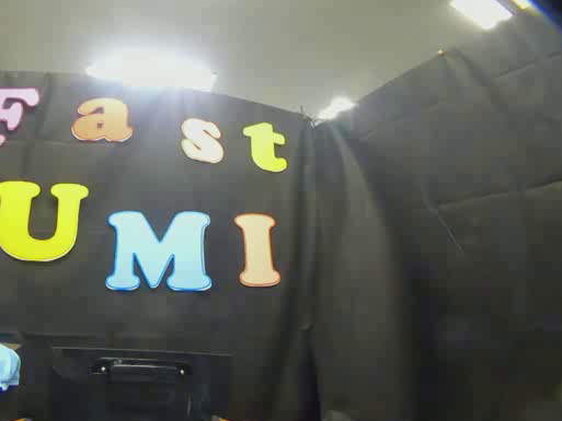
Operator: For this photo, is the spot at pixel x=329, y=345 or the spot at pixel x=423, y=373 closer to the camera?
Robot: spot at pixel x=423, y=373
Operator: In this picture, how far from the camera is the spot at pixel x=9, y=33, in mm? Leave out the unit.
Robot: 1899
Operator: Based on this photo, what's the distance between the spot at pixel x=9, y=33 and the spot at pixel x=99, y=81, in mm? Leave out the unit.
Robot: 1686
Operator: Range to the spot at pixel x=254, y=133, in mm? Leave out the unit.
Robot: 1526
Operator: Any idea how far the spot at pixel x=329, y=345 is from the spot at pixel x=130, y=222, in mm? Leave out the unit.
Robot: 817
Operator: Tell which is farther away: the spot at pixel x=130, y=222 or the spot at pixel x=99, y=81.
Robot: spot at pixel x=99, y=81
